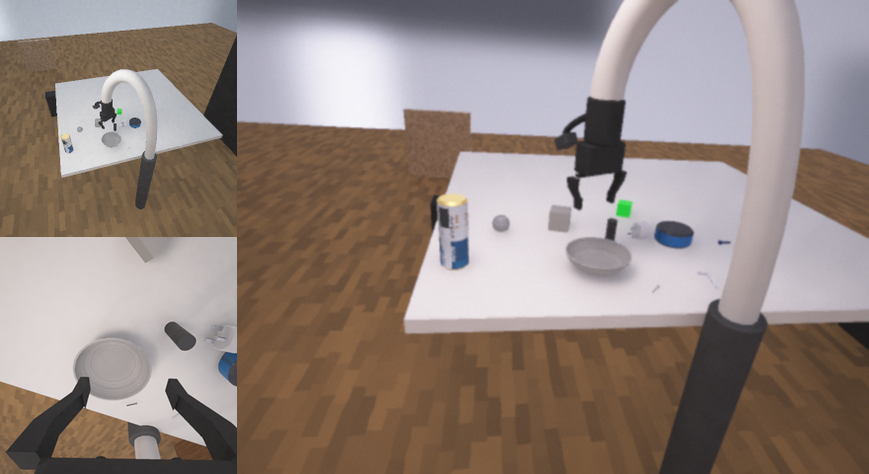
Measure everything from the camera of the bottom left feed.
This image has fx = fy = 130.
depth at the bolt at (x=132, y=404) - 30.2cm
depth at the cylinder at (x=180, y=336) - 16.3cm
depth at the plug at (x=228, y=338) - 18.7cm
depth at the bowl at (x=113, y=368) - 24.7cm
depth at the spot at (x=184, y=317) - 20.3cm
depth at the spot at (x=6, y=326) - 20.9cm
